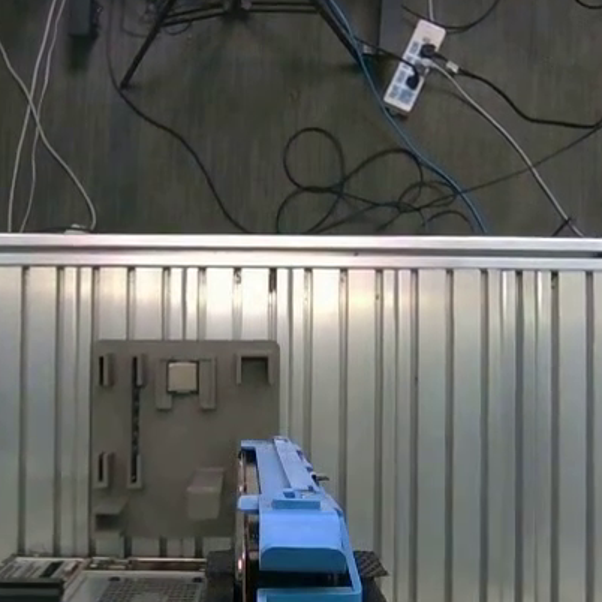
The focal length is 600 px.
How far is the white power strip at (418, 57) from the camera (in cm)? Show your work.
Physical size ≈ 23.9 cm
Edge pixels: (395, 109), (433, 24)
Apparent size = √((433 − 395)² + (109 − 24)²) = 93 px
Distance from the camera = focal length × physical size ÷ apparent size = 600 × 23.9 ÷ 93 = 154.2 cm
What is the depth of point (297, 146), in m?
1.52
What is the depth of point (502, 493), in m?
0.66
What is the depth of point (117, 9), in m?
1.52
